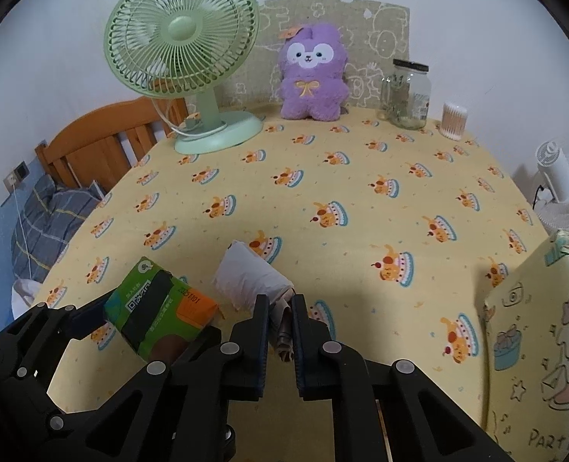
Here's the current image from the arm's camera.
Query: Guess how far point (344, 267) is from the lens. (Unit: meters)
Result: About 0.187 meters
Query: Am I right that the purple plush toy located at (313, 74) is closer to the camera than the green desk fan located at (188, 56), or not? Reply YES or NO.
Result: NO
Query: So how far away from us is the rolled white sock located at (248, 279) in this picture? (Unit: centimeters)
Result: About 14.2 centimeters
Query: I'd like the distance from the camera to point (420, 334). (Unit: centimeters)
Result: About 13.7 centimeters
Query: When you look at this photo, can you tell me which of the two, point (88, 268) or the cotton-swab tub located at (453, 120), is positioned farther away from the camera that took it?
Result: The cotton-swab tub located at (453, 120)
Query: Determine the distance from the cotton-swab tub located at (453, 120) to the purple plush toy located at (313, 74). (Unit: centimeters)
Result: About 29.6 centimeters
